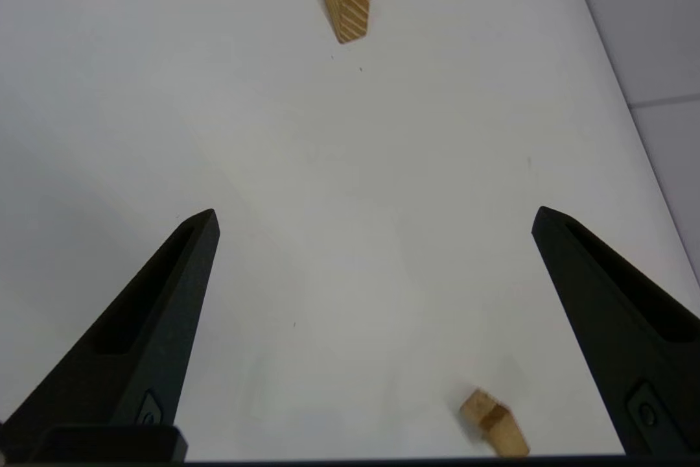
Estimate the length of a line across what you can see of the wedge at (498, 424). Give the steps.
Physical size: about 3.7 cm
Edges: (483, 440), (511, 412)
Size in pixels = sqrt((511 - 483)^2 + (440 - 412)^2) = 40 px
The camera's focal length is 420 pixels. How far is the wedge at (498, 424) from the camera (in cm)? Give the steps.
Depth = focal length * physical size / size in pixels = 420 * 3.7 / 40 = 38.9 cm
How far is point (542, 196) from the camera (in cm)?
43.5
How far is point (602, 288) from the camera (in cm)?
9.1
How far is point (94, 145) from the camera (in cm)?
26.4
